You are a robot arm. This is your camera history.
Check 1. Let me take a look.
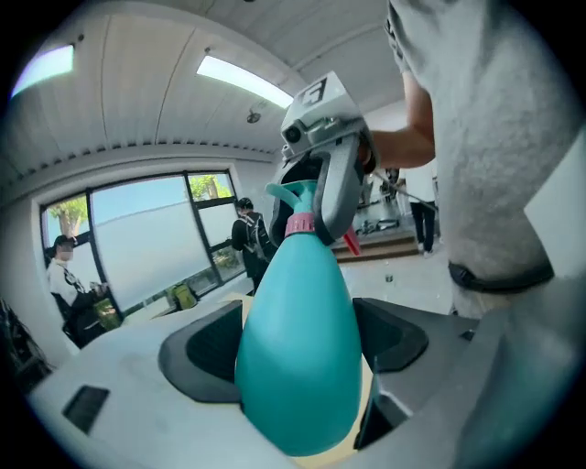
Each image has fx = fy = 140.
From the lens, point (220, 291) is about 2.10 metres away.
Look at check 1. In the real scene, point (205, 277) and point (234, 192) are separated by 1.82 metres, point to point.
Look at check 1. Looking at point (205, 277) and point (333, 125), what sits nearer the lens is point (333, 125).
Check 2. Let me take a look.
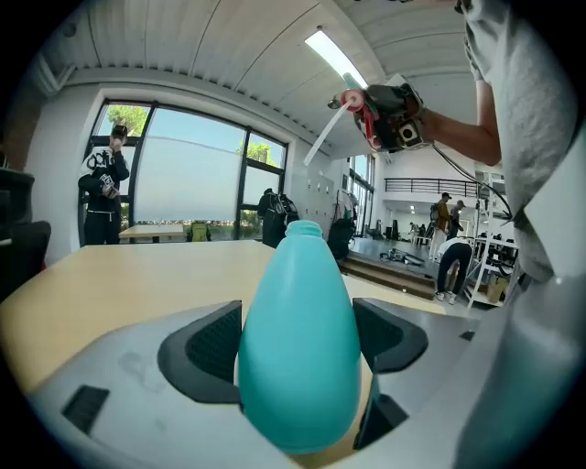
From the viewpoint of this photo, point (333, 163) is 3.61 metres away.
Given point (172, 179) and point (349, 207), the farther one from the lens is point (349, 207).
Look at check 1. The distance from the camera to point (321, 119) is 0.11 metres.
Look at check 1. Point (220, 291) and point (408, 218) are 4.13 metres apart.
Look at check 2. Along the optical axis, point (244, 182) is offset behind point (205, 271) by 2.01 metres.
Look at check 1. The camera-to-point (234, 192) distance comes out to 2.82 metres.
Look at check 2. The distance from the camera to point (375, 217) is 6.17 metres.
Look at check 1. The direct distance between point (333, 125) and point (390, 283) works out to 1.97 metres.
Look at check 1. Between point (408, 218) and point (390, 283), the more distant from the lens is point (408, 218).
